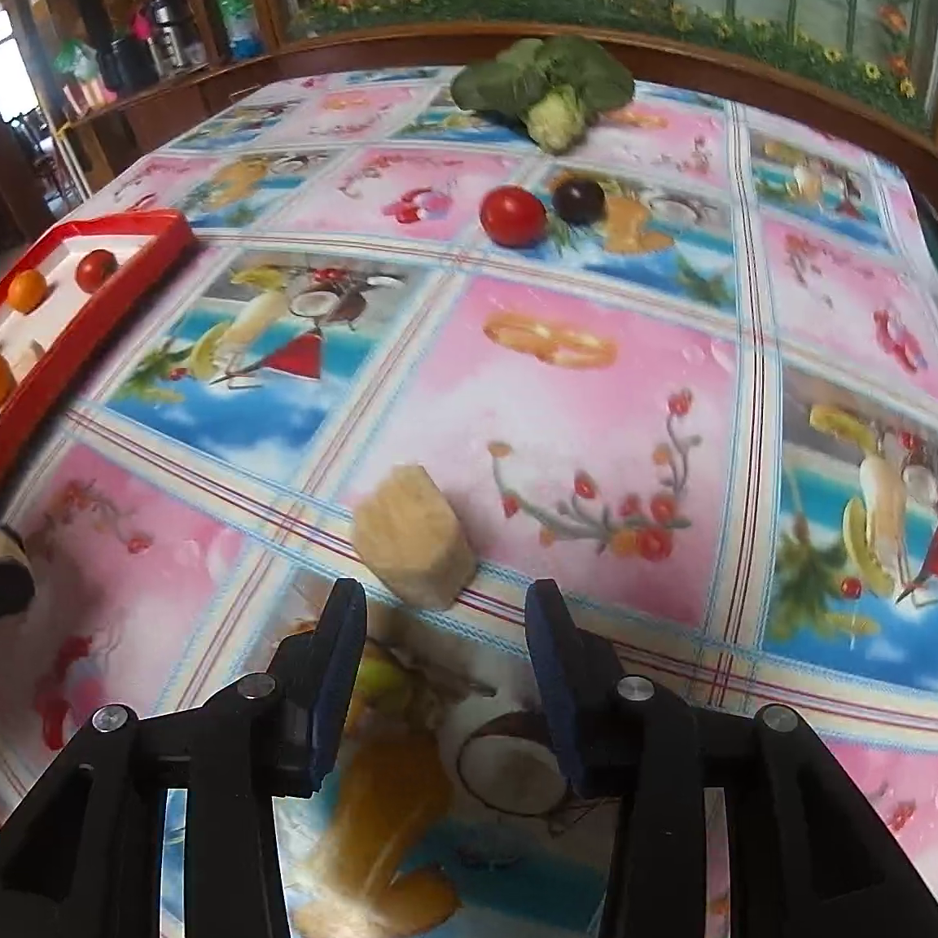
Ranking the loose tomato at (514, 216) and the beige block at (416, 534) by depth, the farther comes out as the loose tomato.
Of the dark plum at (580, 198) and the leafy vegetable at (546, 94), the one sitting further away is the leafy vegetable.
